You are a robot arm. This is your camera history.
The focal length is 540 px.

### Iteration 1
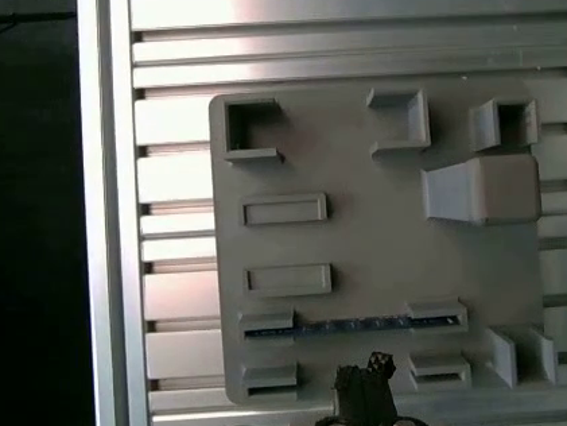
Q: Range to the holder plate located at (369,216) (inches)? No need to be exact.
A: 14 inches.

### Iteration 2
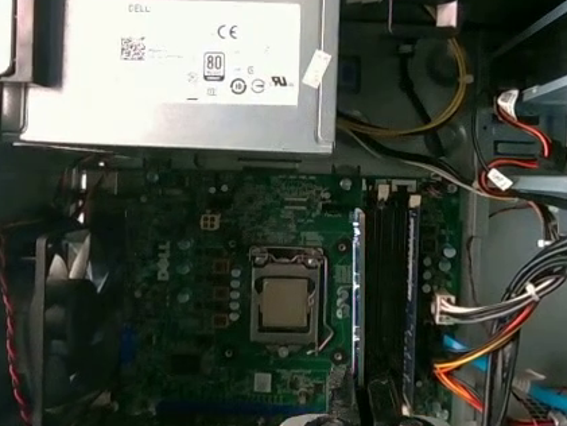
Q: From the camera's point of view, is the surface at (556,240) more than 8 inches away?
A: Yes.
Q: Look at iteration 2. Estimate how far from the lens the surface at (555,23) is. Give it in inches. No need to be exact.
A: 10 inches.
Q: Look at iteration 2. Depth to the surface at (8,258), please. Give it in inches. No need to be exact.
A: 9 inches.
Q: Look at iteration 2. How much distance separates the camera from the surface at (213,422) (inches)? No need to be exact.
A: 14 inches.
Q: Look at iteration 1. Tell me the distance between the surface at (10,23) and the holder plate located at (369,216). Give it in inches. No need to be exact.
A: 42 inches.
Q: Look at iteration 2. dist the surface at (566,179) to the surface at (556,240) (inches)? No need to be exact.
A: 4 inches.
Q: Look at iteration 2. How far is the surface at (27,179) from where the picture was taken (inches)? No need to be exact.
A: 10 inches.
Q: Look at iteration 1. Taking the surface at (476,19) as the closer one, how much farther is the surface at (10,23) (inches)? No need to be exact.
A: 30 inches.
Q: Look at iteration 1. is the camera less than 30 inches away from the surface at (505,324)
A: Yes.
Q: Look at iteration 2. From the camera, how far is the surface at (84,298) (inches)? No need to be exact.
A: 11 inches.
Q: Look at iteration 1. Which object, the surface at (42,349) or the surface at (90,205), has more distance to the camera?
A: The surface at (42,349).
